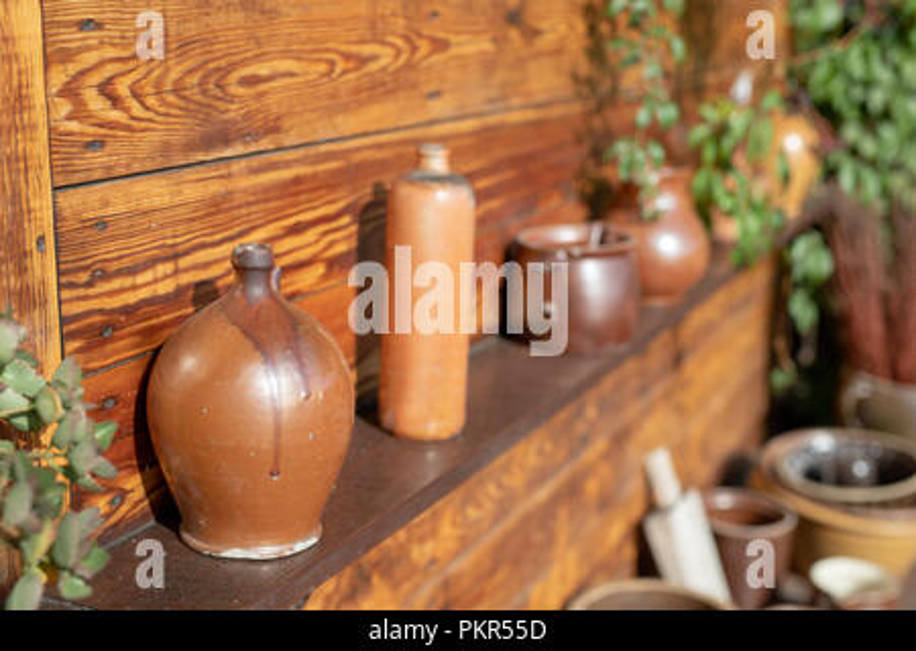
sensor-to-clay bowl at (x=644, y=597) distance:
2.09 metres
the glazed clay jug at (x=249, y=420) depth:
1.38 metres
distance from camera to the surface at (x=226, y=477):
1.39 metres
camera range to the surface at (x=342, y=167):
1.64 metres
camera range to the surface at (x=463, y=540):
1.87 metres
the surface at (x=108, y=359) camera distance:
1.41 metres
